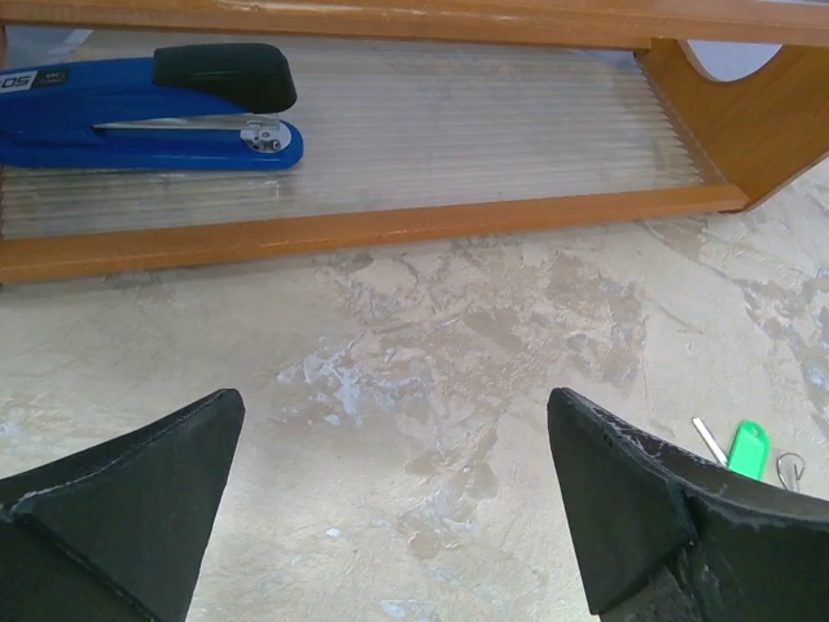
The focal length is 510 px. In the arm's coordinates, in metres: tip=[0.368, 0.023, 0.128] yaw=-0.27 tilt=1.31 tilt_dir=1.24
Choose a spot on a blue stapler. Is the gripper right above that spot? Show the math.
Blue stapler: at (156, 110)
Going straight down, the gripper lands at: (347, 469)
Gap right in the picture ≈ -0.113 m
Gap up in the picture ≈ 0.163 m
Picture right, in the arm's axes = (cos(yaw), sin(yaw)) = (cos(-0.27), sin(-0.27)) = (0.964, -0.267)
Picture up, in the arm's axes = (-sin(yaw), cos(yaw)) = (0.267, 0.964)
Move = gap right × picture right + gap up × picture up = -0.113 × (0.964, -0.267) + 0.163 × (0.267, 0.964) = (-0.065, 0.187) m
Goal = tip + move = (0.368, 0.023) + (-0.065, 0.187) = (0.303, 0.210) m
Distance to move = √((-0.065)² + 0.187²) = 0.198 m
Lined up (within 0.02 m)? 0.198 ≥ 0.02, so no
